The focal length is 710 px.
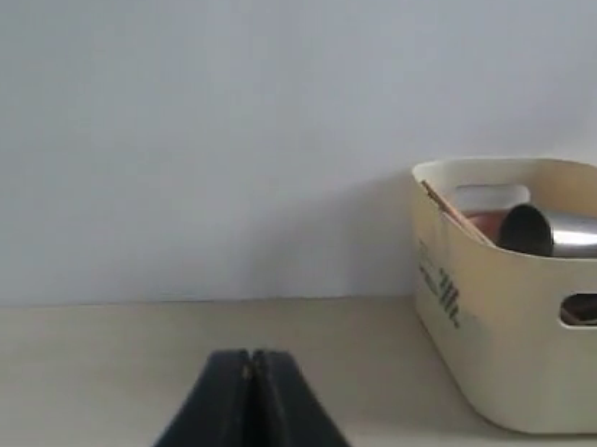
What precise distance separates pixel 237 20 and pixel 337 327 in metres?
0.295

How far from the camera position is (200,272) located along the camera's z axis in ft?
2.325

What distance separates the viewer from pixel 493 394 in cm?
53.2

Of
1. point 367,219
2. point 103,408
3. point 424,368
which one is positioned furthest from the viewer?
point 367,219

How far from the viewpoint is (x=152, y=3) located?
60.4 centimetres

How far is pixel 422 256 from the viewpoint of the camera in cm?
64.9

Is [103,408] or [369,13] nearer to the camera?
[103,408]

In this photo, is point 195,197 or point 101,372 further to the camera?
point 195,197

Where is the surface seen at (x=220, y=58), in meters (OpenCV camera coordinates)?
(-0.070, -0.147, 0.629)

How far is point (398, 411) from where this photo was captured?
556mm

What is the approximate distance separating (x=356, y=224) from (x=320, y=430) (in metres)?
0.620

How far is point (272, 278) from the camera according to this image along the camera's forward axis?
28.38 inches

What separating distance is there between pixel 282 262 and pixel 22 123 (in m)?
0.280

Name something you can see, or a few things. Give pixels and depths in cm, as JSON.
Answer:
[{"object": "cup", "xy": [564, 237], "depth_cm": 56.9}]

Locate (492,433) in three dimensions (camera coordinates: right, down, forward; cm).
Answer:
(14.0, 15.2, 53.5)

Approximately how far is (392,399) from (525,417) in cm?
9.8

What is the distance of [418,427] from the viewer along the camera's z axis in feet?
1.762

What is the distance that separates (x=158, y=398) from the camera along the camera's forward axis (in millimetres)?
559
